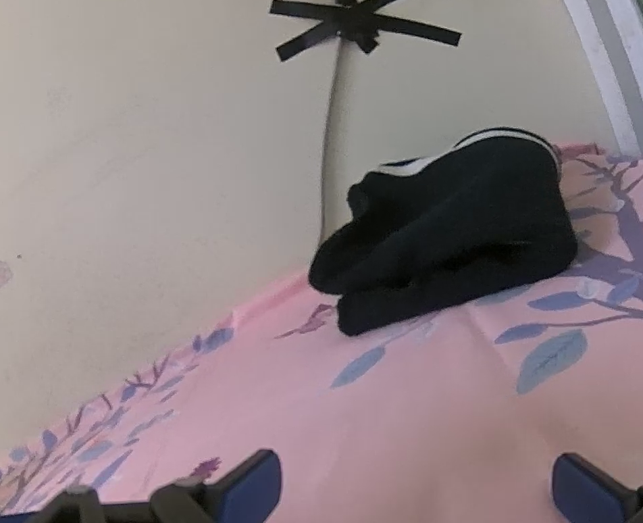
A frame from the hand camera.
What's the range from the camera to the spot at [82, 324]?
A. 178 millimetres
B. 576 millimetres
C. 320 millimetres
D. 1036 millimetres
B
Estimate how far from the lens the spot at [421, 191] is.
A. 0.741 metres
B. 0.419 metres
B
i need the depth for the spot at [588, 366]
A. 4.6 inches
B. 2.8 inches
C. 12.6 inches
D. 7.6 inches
D
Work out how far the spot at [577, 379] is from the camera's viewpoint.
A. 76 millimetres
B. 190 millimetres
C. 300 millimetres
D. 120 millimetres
B
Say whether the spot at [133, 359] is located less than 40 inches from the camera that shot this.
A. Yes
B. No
A
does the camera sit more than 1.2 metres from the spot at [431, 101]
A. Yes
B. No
B
